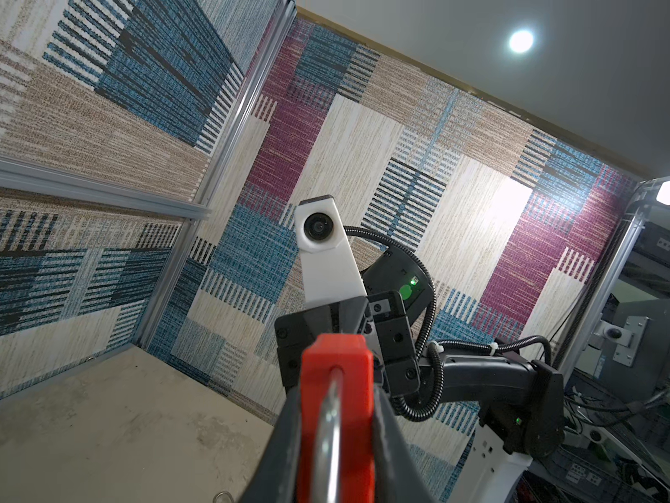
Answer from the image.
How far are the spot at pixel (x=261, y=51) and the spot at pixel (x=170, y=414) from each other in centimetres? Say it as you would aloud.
Eighty-four centimetres.
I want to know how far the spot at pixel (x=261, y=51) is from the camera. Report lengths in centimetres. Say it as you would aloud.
Seventy-three centimetres.
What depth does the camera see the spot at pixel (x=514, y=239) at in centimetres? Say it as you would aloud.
Seventy-two centimetres.
